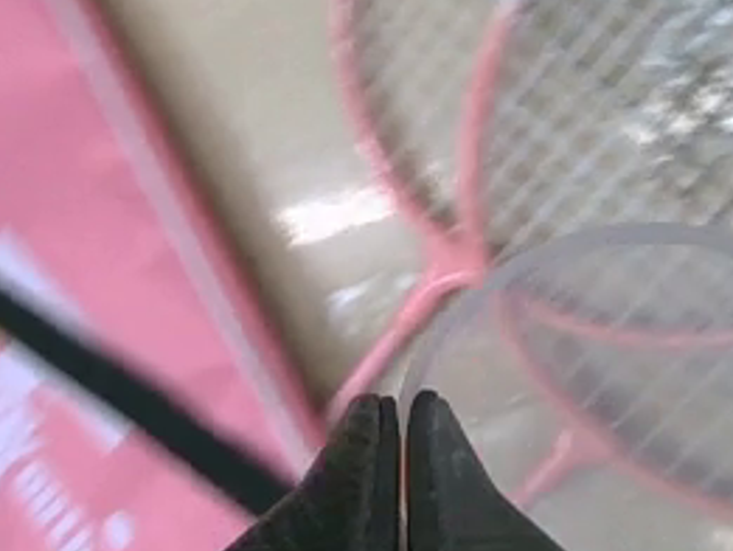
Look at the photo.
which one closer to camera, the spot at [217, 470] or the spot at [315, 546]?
the spot at [315, 546]
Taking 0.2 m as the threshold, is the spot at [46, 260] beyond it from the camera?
yes
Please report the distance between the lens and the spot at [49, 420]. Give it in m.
around 0.373 m
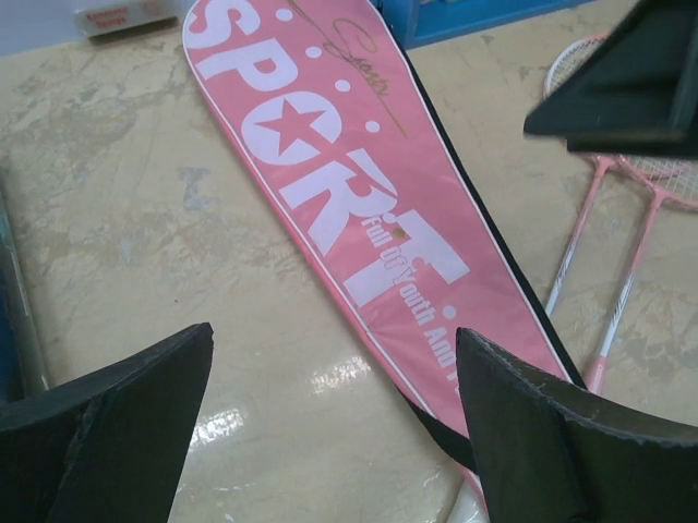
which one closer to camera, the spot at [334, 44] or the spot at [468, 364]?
the spot at [468, 364]
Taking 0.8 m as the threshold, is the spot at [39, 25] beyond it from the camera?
no
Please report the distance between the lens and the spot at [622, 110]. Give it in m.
around 0.196 m
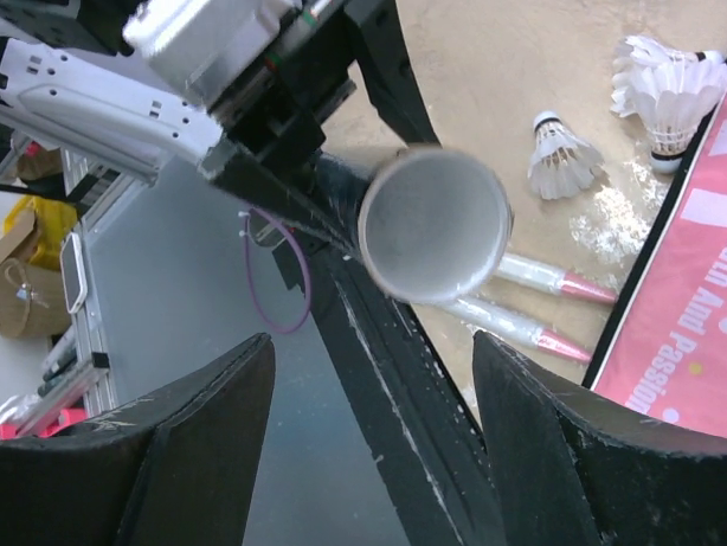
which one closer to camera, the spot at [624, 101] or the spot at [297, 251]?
the spot at [624, 101]
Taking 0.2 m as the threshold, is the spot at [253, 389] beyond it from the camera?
no
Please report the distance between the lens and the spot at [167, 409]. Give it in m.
around 0.082 m
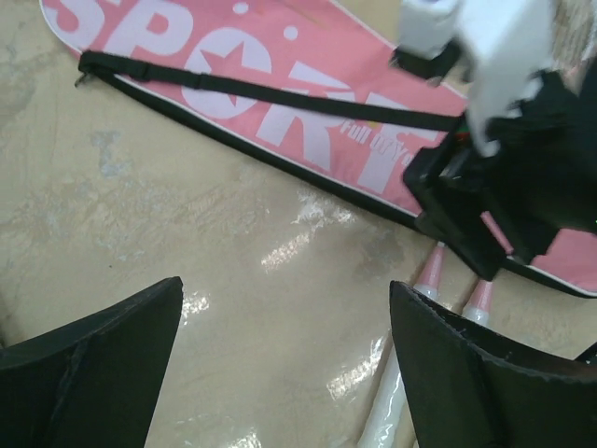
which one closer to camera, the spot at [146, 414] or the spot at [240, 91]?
the spot at [146, 414]
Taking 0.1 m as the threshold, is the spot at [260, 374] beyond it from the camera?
yes
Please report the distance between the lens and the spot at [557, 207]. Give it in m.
around 0.165 m
